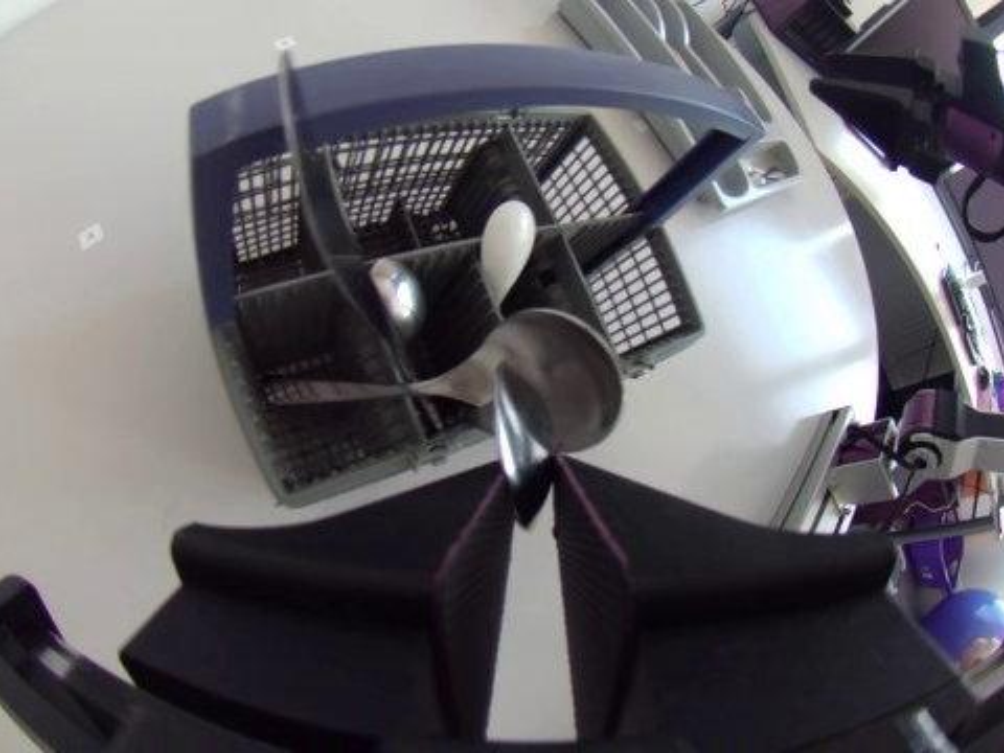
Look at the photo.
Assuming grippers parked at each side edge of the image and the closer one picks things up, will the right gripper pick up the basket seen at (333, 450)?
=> no
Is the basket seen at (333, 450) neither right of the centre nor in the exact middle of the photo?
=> yes
